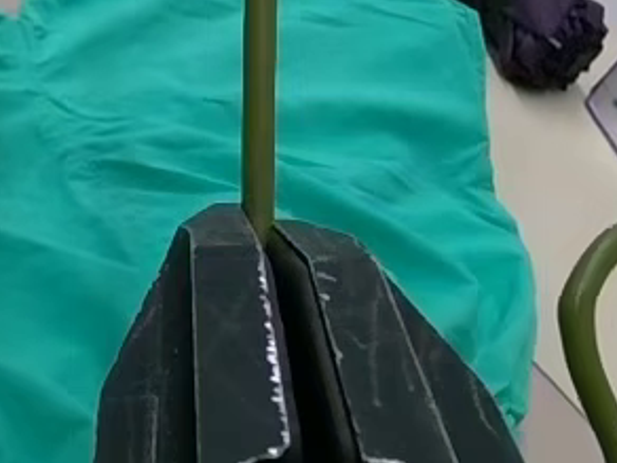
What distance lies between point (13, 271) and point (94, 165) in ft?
0.203

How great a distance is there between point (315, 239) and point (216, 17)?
0.333m

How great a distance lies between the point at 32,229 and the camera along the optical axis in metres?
0.271

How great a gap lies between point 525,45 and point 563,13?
0.096 ft

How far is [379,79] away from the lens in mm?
419

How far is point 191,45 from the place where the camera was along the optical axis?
1.234ft

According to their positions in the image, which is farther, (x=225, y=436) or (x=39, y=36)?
(x=39, y=36)

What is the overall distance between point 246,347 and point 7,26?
0.296 m

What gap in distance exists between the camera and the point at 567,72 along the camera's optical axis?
546mm

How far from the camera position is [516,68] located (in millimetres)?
540

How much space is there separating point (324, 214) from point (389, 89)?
0.337 feet

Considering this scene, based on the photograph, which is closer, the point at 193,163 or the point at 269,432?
the point at 269,432

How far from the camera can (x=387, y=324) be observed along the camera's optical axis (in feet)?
0.237

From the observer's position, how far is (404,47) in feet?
1.426

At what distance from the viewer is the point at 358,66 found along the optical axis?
1.370 feet

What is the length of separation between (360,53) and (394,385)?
37.0 centimetres

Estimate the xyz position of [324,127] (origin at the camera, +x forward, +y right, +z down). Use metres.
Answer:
(0.388, 0.007, -0.048)

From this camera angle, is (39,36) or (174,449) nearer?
(174,449)

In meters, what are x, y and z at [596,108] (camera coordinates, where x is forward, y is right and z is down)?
(0.569, 0.185, -0.080)

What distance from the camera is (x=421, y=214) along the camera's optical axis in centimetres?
38.9

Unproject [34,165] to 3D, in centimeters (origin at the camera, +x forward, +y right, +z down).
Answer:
(29.2, -9.8, -2.3)
